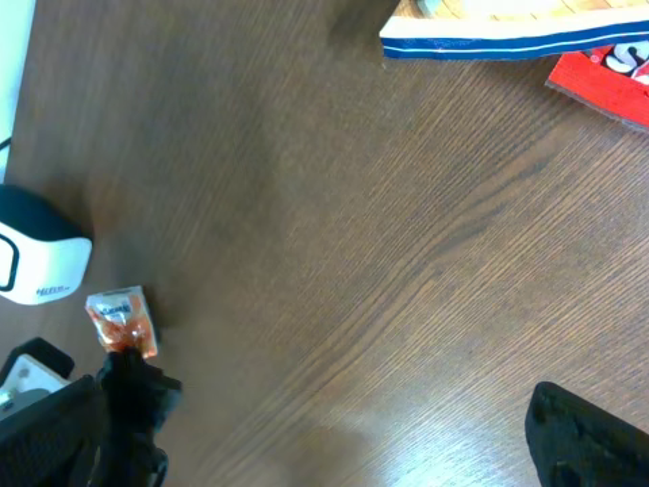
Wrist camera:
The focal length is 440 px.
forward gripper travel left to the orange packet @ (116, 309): 0.286 metres.
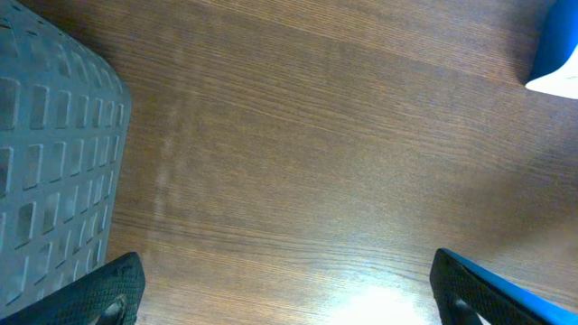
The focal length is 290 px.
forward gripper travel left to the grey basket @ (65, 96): 0.131 metres.
